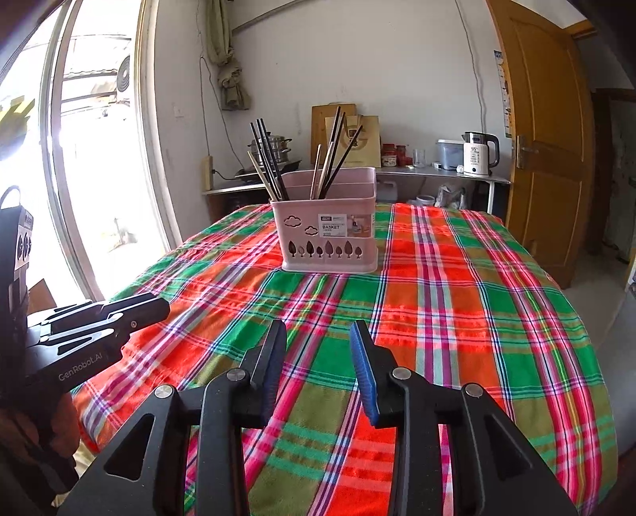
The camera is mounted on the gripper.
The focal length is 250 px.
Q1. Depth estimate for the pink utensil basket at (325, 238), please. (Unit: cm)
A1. 34.1cm

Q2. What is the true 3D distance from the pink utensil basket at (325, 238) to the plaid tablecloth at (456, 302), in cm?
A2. 19.5cm

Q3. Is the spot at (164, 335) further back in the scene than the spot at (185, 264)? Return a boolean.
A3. false

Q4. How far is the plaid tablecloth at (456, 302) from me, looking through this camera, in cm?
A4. 25.9cm

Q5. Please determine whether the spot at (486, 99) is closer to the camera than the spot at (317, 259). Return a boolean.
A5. false

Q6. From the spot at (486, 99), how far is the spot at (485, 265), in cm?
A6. 160.4cm

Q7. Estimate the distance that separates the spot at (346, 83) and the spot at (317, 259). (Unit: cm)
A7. 157.7cm

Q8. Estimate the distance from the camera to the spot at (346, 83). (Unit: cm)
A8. 131.6cm

